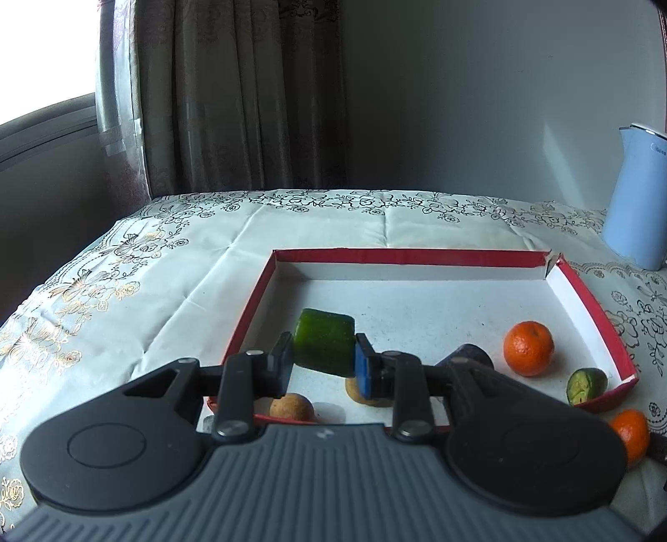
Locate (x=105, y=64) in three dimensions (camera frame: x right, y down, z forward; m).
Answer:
(-0.529, -0.482, 0.491)

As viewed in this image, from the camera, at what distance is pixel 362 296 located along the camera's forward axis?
298mm

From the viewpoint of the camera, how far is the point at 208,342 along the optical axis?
250mm

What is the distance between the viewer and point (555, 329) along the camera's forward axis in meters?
0.23

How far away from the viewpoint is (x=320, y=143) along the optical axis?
116.3 cm

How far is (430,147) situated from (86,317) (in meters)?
1.14

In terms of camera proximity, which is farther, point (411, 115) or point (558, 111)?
point (411, 115)

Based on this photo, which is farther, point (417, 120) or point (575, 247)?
point (417, 120)

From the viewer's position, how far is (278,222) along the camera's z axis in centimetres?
44.8

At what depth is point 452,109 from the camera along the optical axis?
0.94m

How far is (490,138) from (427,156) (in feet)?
0.85

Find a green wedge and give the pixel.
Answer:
(586,385)

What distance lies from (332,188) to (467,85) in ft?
2.31

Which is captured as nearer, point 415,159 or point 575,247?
point 575,247

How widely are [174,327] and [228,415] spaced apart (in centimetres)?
23.2

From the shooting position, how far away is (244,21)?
2.106ft

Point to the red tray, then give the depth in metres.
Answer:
(400, 257), 0.309 metres

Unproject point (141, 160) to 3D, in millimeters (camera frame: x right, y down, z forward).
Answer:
(-415, -234, 588)

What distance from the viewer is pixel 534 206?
20.31 inches
